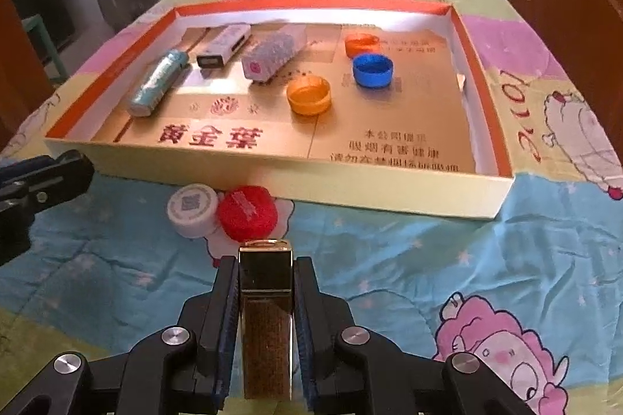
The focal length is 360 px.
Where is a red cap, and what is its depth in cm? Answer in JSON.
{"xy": [247, 215], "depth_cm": 18.0}
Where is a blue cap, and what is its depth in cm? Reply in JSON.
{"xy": [373, 69], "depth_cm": 25.5}
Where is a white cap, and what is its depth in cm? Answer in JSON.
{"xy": [190, 210], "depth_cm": 18.7}
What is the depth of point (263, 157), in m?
0.176
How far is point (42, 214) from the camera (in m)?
0.217
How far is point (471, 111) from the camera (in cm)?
21.7
